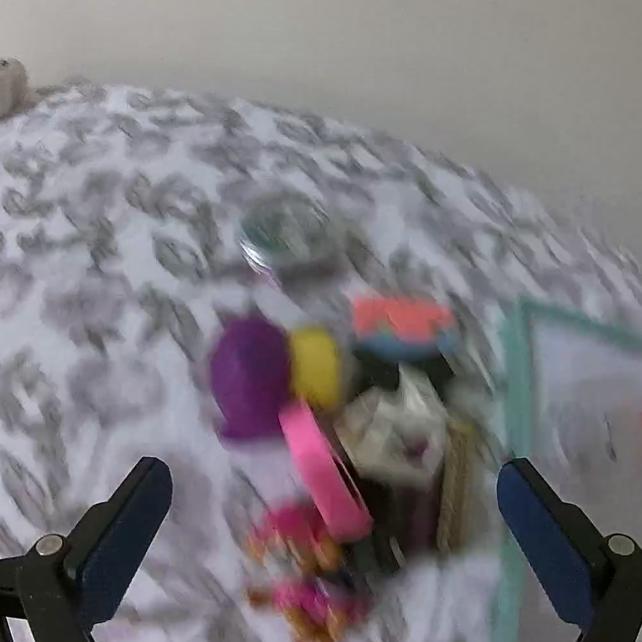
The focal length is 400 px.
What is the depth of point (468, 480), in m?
0.208
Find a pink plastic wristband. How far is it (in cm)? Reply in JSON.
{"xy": [331, 486], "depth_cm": 16.1}
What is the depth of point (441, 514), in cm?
19.7
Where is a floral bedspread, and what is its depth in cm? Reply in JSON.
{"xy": [24, 306], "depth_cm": 22.8}
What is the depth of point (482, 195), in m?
0.362
